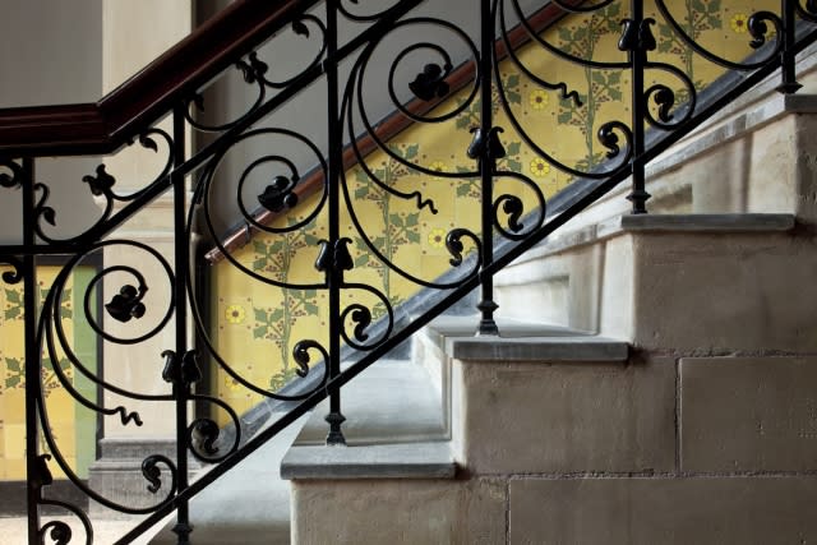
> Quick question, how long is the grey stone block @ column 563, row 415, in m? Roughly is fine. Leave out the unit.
0.4
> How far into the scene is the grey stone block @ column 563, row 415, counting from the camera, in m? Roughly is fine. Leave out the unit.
1.9
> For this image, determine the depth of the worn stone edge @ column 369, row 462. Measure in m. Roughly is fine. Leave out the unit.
1.8
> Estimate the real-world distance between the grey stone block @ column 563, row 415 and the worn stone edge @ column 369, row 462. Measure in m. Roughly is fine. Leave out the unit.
0.3
